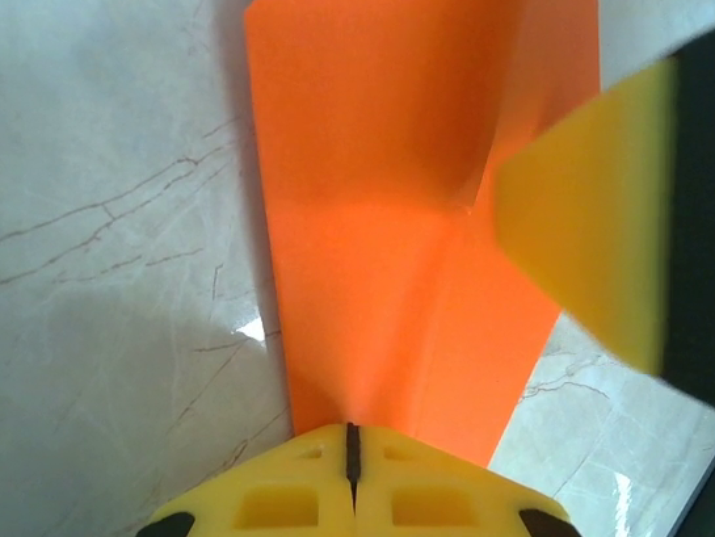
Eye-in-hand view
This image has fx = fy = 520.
Input: Looking at this photo, what's the depth of point <116, 390>? Answer in a sentence.
Output: Point <116, 390> lies at roughly 6.8 cm from the camera.
Input: Along the viewing direction, how far away is point <562, 260>? Answer in a sentence.
Output: Point <562, 260> lies at roughly 6.9 cm from the camera.
Input: Which is at less depth: point <450, 271> or point <273, 168>? Answer in a sentence.
Output: Measured from the camera, the closer of point <450, 271> and point <273, 168> is point <273, 168>.
Input: What's the spatial distance between point <116, 390> and point <163, 452>? Answer in a sentence.
Output: The straight-line distance between point <116, 390> and point <163, 452> is 1.2 cm.
